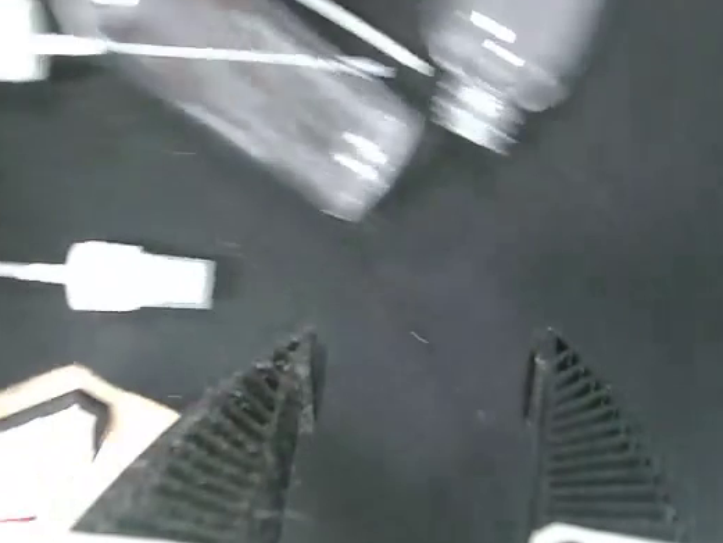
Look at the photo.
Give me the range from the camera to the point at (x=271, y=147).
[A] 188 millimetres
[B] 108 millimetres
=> [A] 188 millimetres
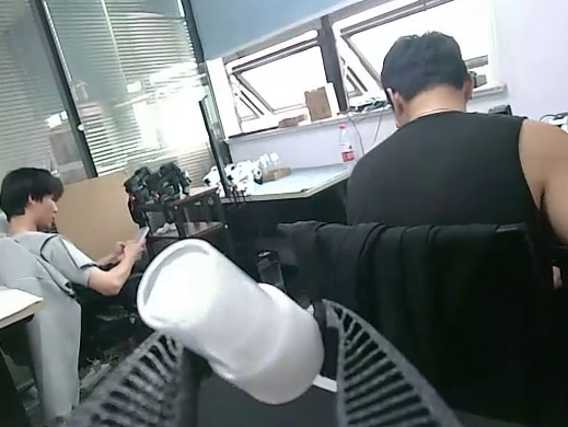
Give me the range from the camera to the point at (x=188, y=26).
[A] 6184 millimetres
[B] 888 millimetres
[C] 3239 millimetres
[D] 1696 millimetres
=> [C] 3239 millimetres
